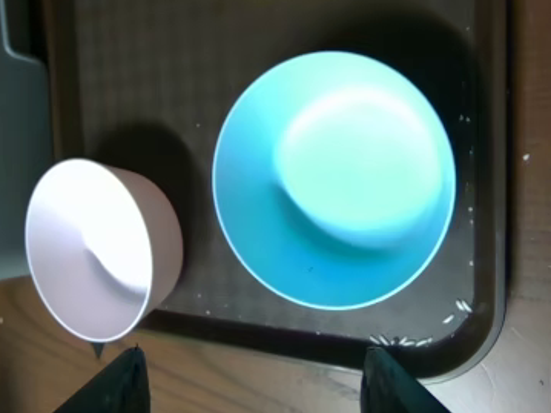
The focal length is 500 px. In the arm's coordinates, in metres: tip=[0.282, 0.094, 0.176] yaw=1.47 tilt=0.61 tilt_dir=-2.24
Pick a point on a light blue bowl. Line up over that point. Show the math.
Light blue bowl: pixel (333, 165)
Going straight down, the gripper lands at: (419, 254)
Gap right in the image ≈ -0.052 m
Gap up in the image ≈ 0.039 m
Image right, in the arm's axes = (cos(yaw), sin(yaw)) = (cos(1.47), sin(1.47)) = (0.101, 0.995)
Image up, in the arm's axes = (-sin(yaw), cos(yaw)) = (-0.995, 0.101)
Move = gap right * image right + gap up * image up = -0.052 * (0.101, 0.995) + 0.039 * (-0.995, 0.101) = (-0.044, -0.048) m
Goal = tip + move = (0.282, 0.094) + (-0.044, -0.048) = (0.238, 0.046) m
Distance to move = sqrt((-0.044)^2 + (-0.048)^2) = 0.065 m
Already lined up (within 0.02 m)? 0.065 >= 0.02, so no
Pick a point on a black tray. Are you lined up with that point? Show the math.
Black tray: pixel (183, 36)
Going straight down, the gripper lands at: (419, 254)
Gap right in the image ≈ -0.158 m
Gap up in the image ≈ 0.119 m
Image right, in the arm's axes = (cos(yaw), sin(yaw)) = (cos(1.47), sin(1.47)) = (0.101, 0.995)
Image up, in the arm's axes = (-sin(yaw), cos(yaw)) = (-0.995, 0.101)
Move = gap right * image right + gap up * image up = -0.158 * (0.101, 0.995) + 0.119 * (-0.995, 0.101) = (-0.134, -0.145) m
Goal = tip + move = (0.282, 0.094) + (-0.134, -0.145) = (0.148, -0.051) m
Distance to move = sqrt((-0.134)^2 + (-0.145)^2) = 0.197 m
Lined up (within 0.02 m)? 0.197 >= 0.02, so no
